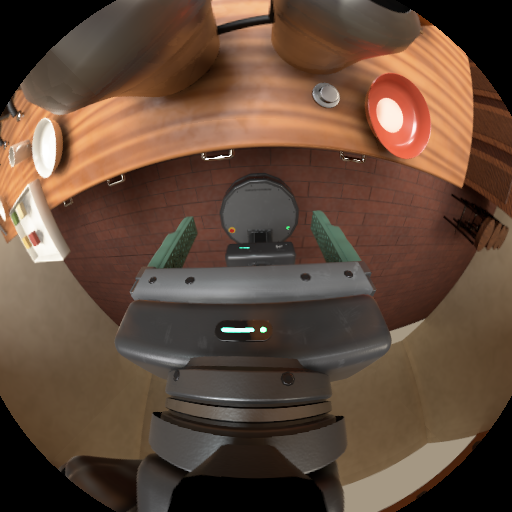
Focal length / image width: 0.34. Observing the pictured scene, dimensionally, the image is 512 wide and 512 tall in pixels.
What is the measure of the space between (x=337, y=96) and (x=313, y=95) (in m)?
0.045

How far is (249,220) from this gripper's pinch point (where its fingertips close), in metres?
1.054

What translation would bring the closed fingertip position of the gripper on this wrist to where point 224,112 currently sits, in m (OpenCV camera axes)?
(-0.056, -0.238, 0.089)

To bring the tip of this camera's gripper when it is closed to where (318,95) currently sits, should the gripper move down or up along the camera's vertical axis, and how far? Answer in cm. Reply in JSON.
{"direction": "up", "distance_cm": 26.6}

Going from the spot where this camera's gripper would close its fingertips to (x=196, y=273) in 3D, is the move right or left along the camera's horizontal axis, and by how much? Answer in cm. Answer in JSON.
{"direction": "left", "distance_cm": 2.4}

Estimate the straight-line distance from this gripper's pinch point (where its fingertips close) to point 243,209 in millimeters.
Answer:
1020

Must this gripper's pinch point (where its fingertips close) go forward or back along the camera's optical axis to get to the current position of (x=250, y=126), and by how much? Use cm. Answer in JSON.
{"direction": "forward", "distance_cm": 11.0}

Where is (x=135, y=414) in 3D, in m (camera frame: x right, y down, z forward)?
(-3.308, 4.351, 2.558)

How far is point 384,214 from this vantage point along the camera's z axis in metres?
1.380

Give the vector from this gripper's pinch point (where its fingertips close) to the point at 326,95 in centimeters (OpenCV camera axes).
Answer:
(13.0, -25.6, 4.3)

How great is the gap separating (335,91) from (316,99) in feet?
0.137

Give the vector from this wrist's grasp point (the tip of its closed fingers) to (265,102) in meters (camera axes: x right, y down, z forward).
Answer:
(0.021, -0.252, 0.077)

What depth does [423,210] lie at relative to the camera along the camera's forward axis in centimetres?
129.3

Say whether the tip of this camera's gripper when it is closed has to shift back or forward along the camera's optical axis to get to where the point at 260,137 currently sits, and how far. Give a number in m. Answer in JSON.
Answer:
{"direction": "forward", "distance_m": 0.124}

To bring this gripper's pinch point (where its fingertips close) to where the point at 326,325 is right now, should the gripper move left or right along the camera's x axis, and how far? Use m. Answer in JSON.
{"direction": "right", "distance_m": 0.027}

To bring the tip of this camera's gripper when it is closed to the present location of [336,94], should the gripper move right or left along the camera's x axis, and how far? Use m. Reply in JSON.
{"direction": "right", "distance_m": 0.150}

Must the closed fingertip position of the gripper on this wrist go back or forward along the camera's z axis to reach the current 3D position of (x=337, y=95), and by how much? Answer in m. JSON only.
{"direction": "forward", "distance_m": 0.039}

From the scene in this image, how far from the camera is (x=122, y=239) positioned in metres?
1.569

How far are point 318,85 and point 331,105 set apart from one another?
0.156 ft

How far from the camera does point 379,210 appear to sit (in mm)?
1358
